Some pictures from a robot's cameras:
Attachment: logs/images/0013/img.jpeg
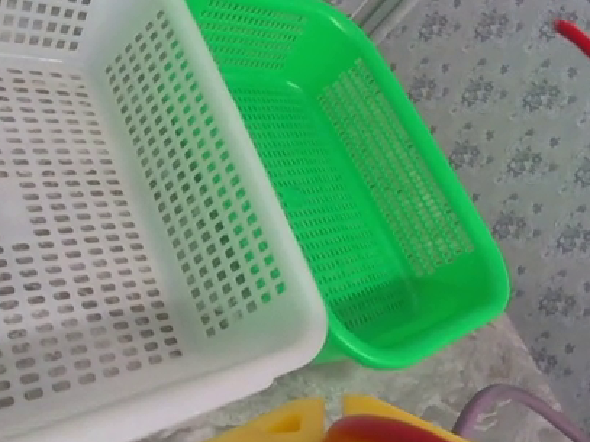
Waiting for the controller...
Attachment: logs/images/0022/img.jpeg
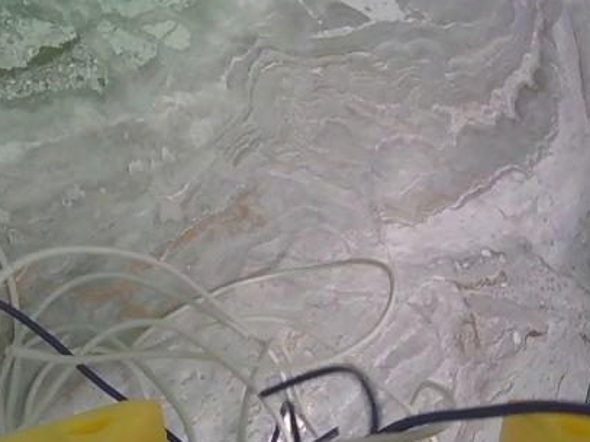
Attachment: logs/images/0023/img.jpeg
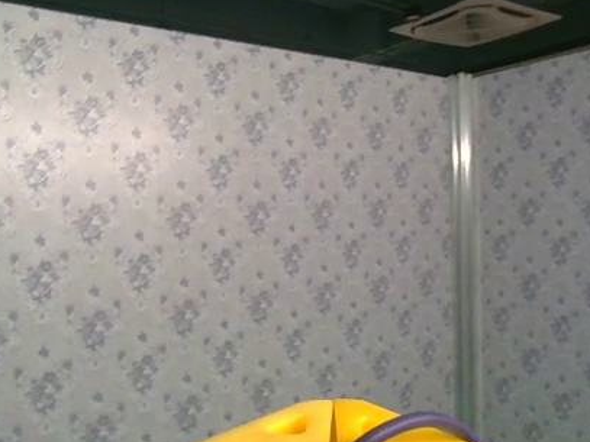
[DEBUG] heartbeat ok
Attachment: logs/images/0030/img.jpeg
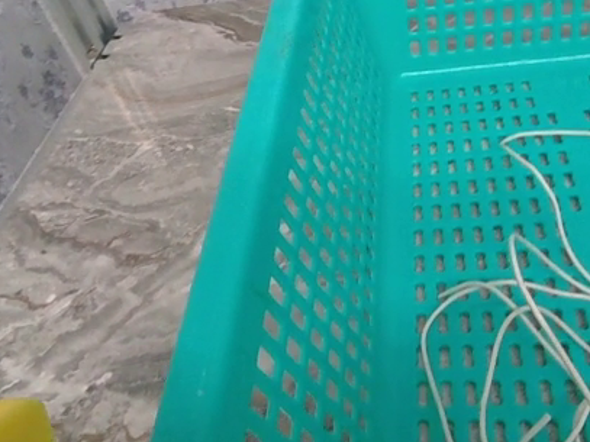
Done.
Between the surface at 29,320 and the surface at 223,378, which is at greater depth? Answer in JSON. {"result": "surface at 29,320"}
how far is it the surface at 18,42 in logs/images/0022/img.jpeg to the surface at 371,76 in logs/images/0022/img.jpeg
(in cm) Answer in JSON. {"result_cm": 14.2}
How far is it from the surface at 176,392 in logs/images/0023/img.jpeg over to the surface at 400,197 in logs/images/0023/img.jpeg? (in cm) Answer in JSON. {"result_cm": 48.7}
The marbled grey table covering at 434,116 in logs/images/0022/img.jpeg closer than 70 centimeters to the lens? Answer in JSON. {"result": true}
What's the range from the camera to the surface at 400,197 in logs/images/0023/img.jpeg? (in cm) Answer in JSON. {"result_cm": 98.4}
